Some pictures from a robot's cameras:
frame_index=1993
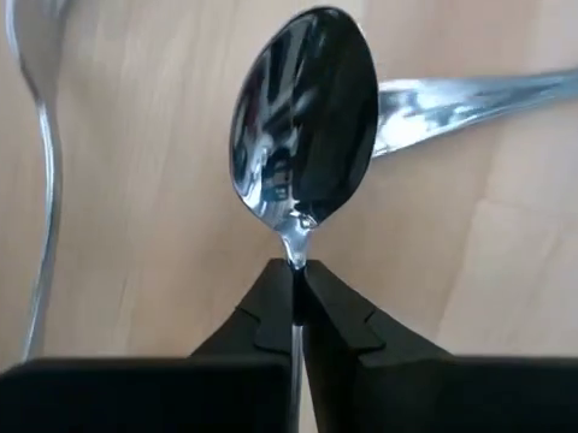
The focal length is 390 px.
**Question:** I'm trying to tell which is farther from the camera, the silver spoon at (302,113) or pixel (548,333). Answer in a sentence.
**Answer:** Pixel (548,333) is further.

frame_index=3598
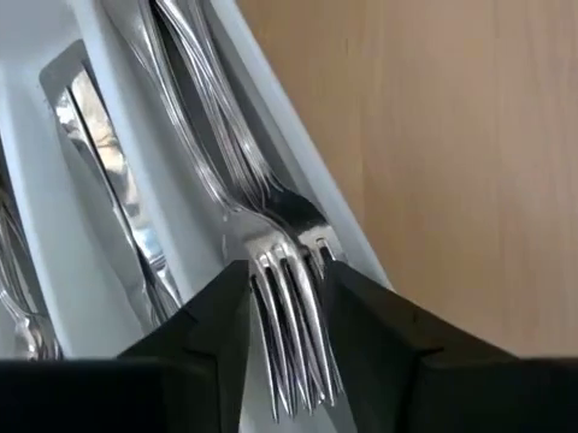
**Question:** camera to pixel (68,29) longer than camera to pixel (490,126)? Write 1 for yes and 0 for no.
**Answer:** 1

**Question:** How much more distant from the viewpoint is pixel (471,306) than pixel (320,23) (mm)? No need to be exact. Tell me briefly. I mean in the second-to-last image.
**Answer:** About 37 millimeters further away.

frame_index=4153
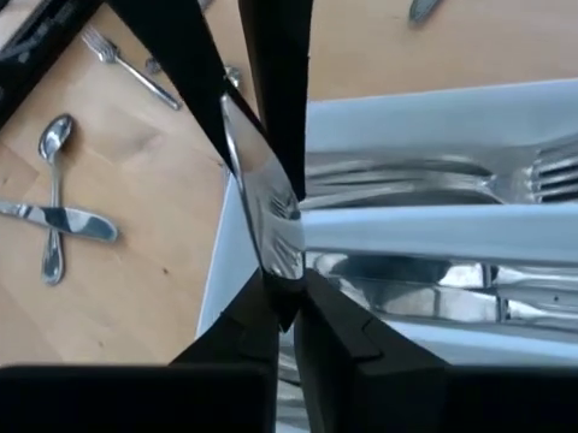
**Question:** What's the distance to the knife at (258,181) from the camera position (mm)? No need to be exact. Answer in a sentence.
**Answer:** The camera is 87 millimeters from the knife at (258,181).

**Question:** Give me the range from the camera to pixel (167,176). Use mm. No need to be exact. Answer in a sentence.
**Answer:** Pixel (167,176) sits about 310 millimeters away.

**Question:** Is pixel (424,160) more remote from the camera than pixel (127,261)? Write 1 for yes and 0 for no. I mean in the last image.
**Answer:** 0

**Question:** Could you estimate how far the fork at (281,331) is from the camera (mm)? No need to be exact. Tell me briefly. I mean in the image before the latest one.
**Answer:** About 137 millimeters.

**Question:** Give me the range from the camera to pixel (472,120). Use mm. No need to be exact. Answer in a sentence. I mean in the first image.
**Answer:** The depth is 122 millimeters.

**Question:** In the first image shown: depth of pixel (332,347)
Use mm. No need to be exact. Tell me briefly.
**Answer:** 66 millimeters or so.

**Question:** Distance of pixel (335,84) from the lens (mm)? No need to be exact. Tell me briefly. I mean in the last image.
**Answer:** 293 millimeters, roughly.

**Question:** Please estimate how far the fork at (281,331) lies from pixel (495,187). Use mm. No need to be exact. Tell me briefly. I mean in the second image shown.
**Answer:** roughly 94 millimeters

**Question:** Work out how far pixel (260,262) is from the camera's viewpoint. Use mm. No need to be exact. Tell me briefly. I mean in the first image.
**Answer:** Estimated at 124 millimeters.

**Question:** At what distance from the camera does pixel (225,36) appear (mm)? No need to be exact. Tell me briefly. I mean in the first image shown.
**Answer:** Looks like 116 millimeters.

